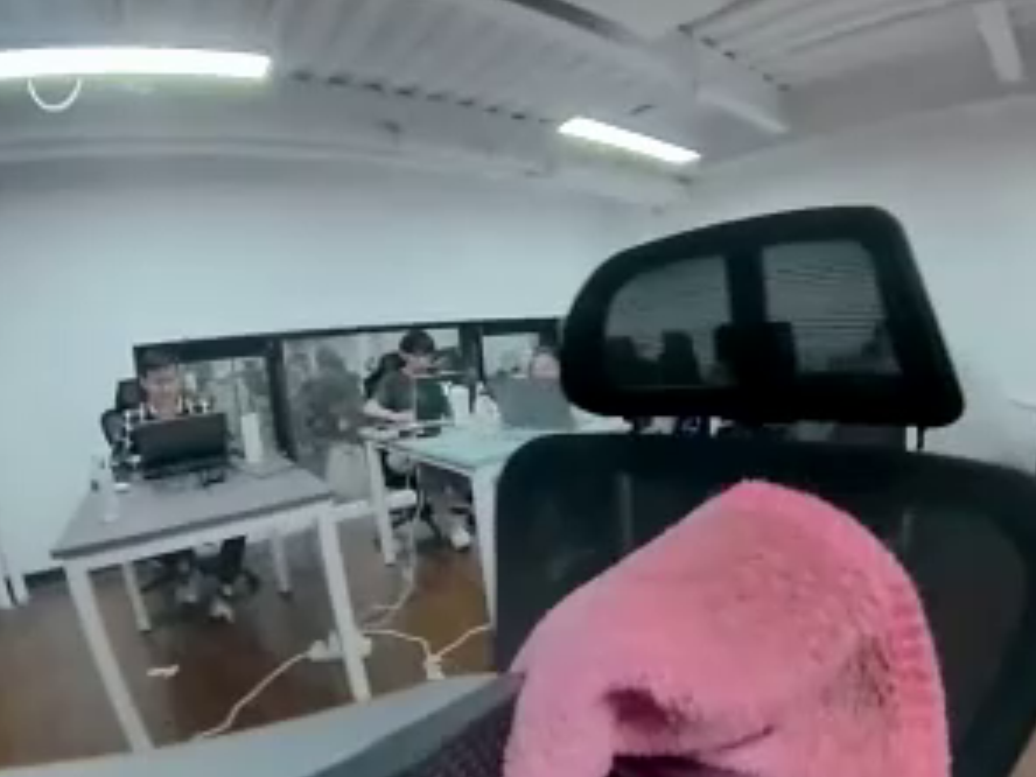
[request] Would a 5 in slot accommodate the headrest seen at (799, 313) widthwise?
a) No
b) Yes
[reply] a)
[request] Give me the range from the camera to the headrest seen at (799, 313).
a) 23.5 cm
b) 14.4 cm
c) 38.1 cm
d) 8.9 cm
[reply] c)
